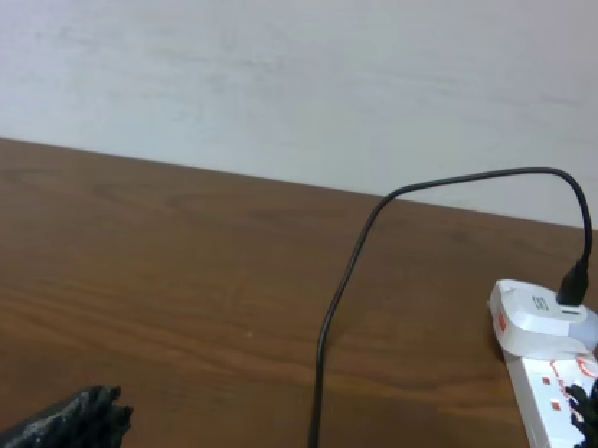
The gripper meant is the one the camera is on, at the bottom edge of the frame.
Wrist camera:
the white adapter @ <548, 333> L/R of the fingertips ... right
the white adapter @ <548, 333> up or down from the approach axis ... down
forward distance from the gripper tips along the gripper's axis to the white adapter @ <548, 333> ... 198 millimeters
